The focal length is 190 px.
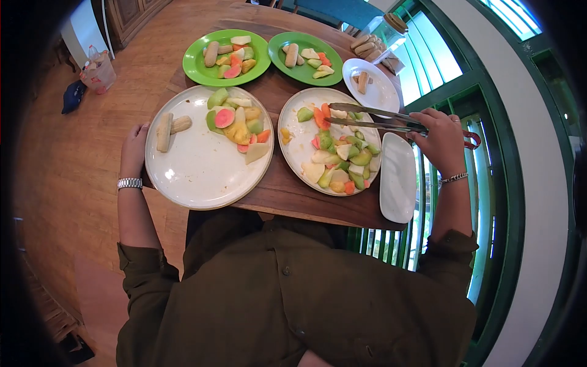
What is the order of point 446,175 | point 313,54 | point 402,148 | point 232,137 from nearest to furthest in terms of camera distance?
point 446,175, point 232,137, point 313,54, point 402,148

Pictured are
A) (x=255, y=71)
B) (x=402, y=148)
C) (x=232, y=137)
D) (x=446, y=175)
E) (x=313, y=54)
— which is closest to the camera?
(x=446, y=175)

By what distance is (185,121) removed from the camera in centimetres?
29.2

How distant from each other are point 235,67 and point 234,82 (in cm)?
4.6

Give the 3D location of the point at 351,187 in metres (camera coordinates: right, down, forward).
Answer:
(0.103, -0.007, 0.374)

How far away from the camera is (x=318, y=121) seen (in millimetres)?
390

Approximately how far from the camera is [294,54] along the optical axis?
0.374 metres

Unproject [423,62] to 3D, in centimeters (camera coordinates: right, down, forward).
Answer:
(47.8, -50.0, 48.3)

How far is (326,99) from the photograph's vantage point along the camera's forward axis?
16.68 inches

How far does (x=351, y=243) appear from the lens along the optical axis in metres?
0.863

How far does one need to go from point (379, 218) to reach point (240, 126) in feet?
1.224

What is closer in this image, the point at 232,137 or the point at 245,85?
the point at 232,137

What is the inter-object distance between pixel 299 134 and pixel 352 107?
0.138 m

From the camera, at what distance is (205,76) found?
313 millimetres

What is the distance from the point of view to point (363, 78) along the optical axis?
0.454 meters

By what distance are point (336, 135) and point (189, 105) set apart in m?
0.332

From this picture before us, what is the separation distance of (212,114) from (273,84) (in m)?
0.168

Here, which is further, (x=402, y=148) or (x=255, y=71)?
(x=402, y=148)

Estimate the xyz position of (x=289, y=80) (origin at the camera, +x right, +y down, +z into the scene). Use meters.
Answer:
(-0.027, -0.270, 0.403)

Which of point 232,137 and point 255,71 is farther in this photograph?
point 255,71

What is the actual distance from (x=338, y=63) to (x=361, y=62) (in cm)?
10.8

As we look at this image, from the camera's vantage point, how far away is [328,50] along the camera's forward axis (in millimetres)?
431

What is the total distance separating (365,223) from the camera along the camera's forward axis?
0.422 metres
